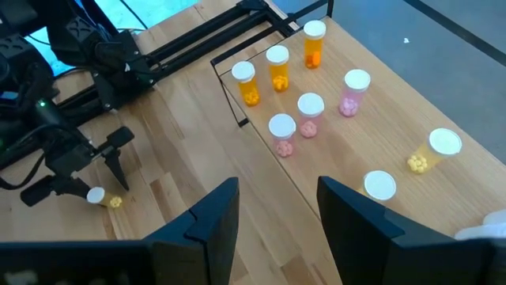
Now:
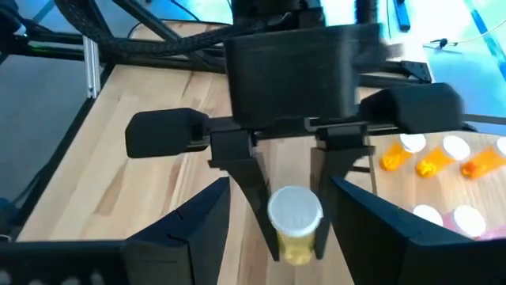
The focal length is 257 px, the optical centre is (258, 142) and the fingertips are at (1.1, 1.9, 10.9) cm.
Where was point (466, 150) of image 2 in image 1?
[286, 50]
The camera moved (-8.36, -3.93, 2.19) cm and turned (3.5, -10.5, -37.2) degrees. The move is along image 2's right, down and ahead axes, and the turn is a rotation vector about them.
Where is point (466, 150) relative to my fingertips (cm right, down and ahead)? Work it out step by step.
In image 1: (286, 50)
Lens distortion: small
With the camera's turn undone = (286, 50) rotated by (-3.5, 10.5, 37.2) degrees = (379, 114)
Shift in x = 379 − 466 = -87 px
Pixels from centre = 379 − 258 = 121 px
Depth = (focal length × move right − pixels from centre × move ahead) / shift = (257 × (-8.36) − 121 × 2.19) / (-87) = (-2148.52 − 264.99) / (-87) = -2413.51 / (-87) = 27.7 cm
Right of the camera ≈ 22.8 cm
Down from the camera ≈ 0.8 cm
From the fingertips = (right, down, depth) − fingertips = (22.8, 0.8, 27.7) − (1.1, 1.9, 10.9) = (21.7, -1.1, 16.8) cm
Between the fingers? no
